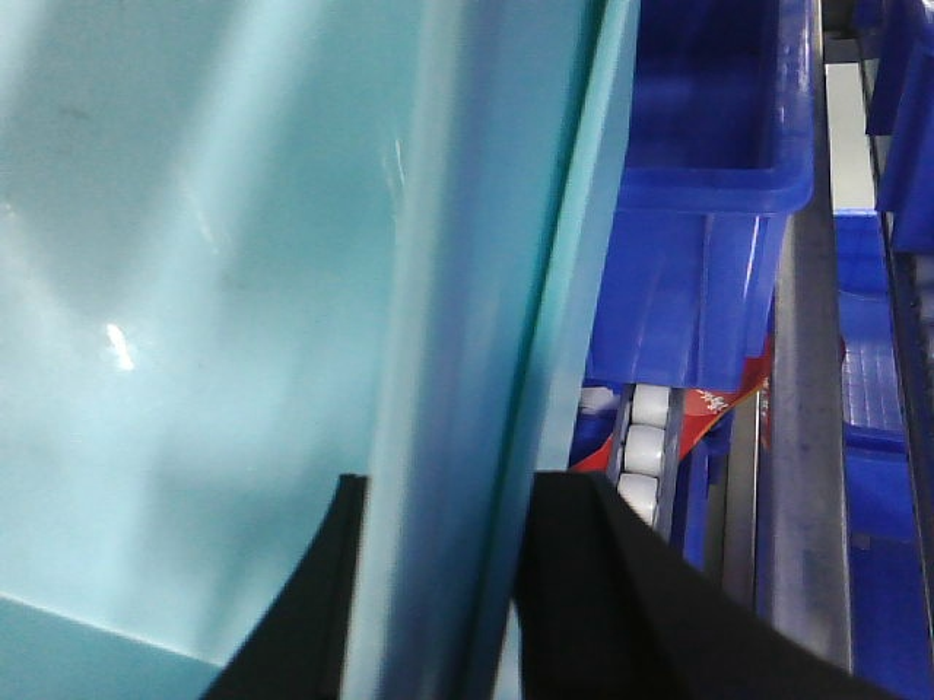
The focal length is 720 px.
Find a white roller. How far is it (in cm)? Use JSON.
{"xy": [650, 400], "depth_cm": 50.0}
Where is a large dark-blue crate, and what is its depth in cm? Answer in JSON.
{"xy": [698, 320], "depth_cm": 40.5}
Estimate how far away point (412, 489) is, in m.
0.073
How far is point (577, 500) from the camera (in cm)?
10.1
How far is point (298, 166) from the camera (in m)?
0.216
